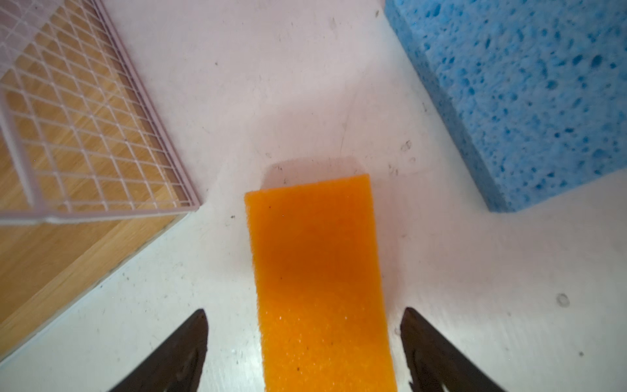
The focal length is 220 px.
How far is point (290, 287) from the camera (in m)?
0.11
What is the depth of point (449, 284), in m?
0.12
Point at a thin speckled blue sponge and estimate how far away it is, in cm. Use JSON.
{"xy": [521, 66], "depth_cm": 9.7}
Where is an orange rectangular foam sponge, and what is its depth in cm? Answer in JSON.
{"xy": [325, 346], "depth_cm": 11.0}
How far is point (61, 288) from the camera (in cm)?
16.8
